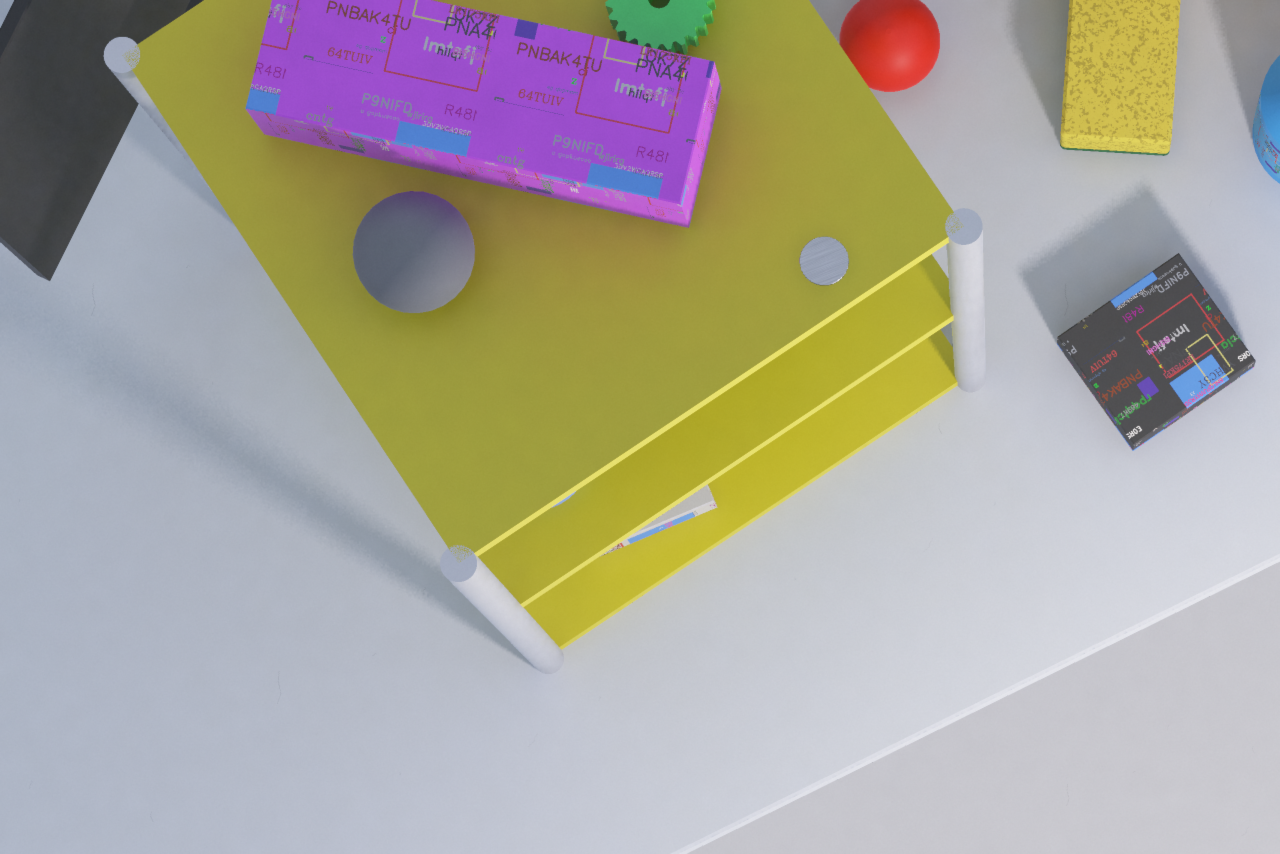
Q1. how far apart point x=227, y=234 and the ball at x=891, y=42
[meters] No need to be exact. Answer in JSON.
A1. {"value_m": 0.4}

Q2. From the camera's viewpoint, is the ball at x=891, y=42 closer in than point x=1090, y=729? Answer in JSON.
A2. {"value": true}

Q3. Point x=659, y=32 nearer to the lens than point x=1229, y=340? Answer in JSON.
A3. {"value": true}

